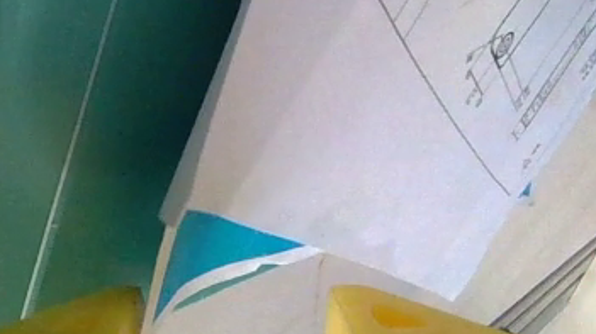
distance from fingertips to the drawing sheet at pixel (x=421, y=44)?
Around 67 mm
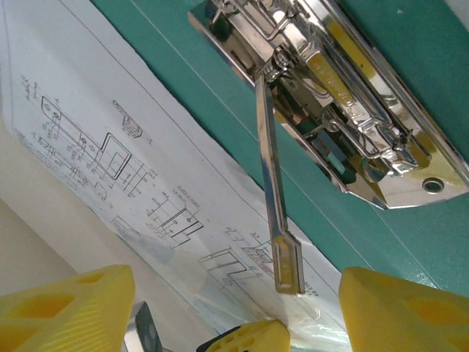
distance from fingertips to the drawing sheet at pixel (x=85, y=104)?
Around 143 mm
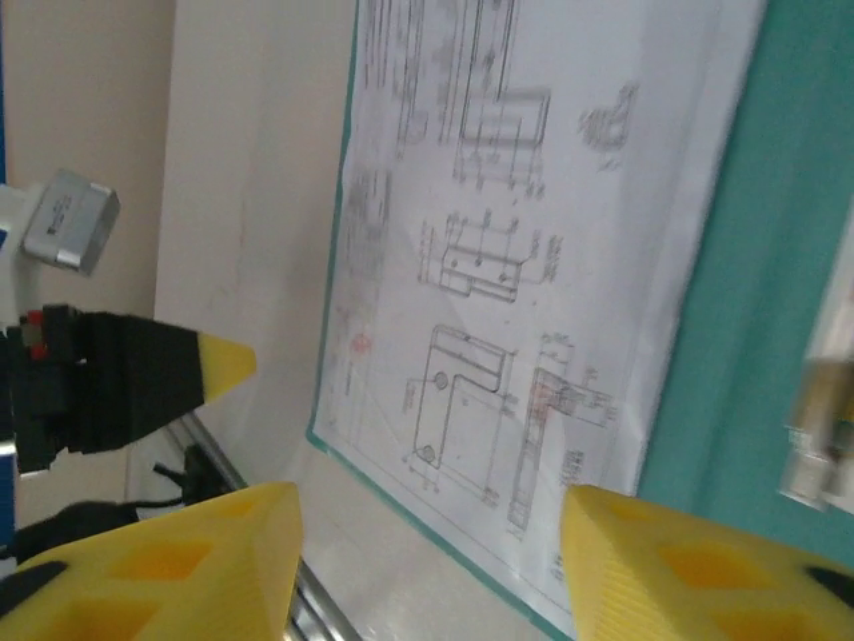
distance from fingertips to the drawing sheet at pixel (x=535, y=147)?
Around 165 mm
